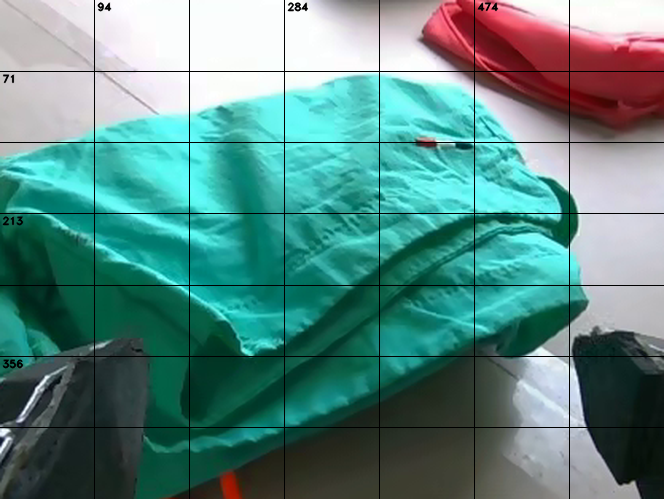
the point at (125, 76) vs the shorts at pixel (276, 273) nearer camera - the shorts at pixel (276, 273)
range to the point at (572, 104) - 42.5 centimetres
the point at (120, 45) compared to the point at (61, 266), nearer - the point at (61, 266)
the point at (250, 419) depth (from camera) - 19.0 centimetres
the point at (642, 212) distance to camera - 33.5 centimetres
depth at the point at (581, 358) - 10.1 centimetres
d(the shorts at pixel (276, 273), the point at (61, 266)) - 7.6 centimetres
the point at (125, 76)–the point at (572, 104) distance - 29.7 centimetres
